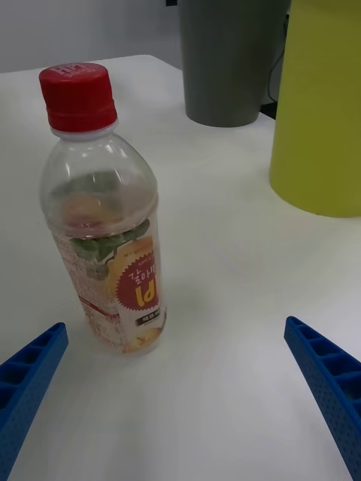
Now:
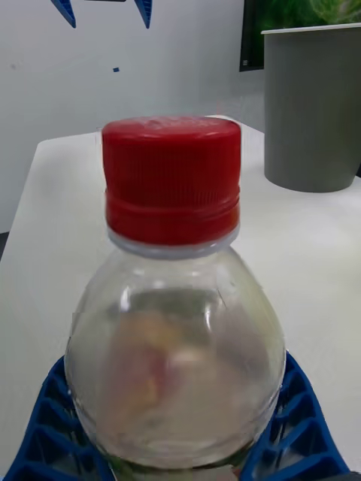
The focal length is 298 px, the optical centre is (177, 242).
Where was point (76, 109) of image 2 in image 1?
out of view
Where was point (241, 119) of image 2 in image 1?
[169, 58]
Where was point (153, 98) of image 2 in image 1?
[72, 33]
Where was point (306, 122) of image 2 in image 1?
[213, 62]
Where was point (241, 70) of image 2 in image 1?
[164, 3]
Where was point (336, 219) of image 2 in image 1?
[240, 147]
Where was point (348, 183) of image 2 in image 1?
[253, 118]
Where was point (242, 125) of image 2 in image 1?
[166, 66]
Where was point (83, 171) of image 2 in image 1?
[9, 114]
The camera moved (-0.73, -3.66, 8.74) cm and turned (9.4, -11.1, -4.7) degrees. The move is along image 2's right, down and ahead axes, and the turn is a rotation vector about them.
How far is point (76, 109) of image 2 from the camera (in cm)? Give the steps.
Same point in image 1: out of view, so can't triangulate
Estimated depth ~ 162.7 cm
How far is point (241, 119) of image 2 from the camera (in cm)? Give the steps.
Same point in image 1: (169, 58)
Lens distortion: small
Without the rotation = (169, 58) rotated by (-9.4, 11.1, 4.7) degrees = (238, 120)
Parallax in x = 238 - 241 = -3 px, too small to triangulate
Estimated depth ~ 200.4 cm
